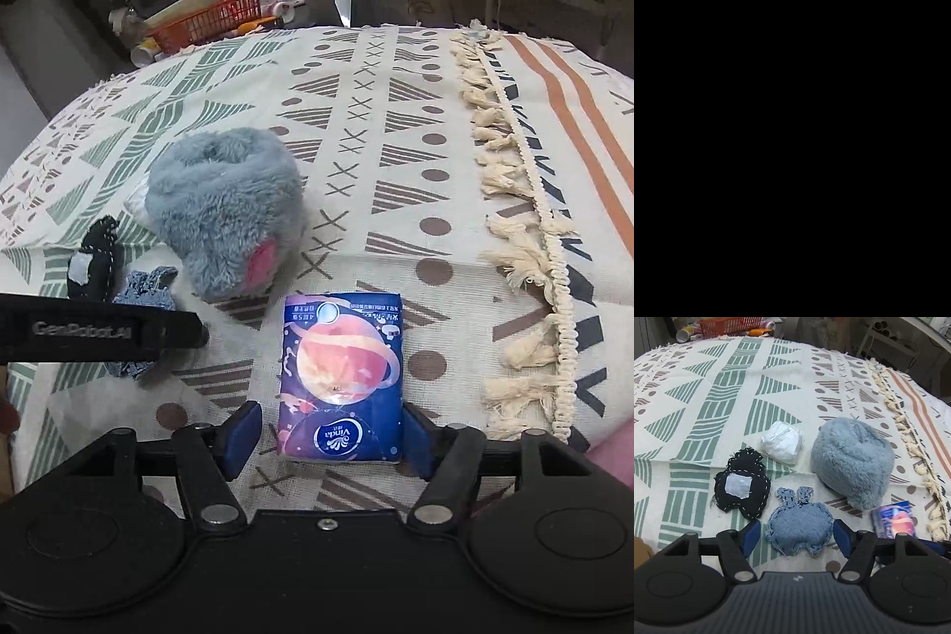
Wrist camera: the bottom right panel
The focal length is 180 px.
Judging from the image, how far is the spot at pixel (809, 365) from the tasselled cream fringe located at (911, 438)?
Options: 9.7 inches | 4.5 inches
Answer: 9.7 inches
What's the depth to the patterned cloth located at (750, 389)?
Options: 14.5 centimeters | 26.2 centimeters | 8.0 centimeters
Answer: 26.2 centimeters
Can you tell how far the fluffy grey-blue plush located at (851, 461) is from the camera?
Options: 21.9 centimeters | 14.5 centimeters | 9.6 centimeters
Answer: 14.5 centimeters
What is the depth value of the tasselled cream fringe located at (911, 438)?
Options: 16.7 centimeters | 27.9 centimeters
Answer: 27.9 centimeters
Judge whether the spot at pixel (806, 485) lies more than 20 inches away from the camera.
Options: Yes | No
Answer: No
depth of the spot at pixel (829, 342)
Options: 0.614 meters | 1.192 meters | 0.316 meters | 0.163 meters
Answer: 0.614 meters
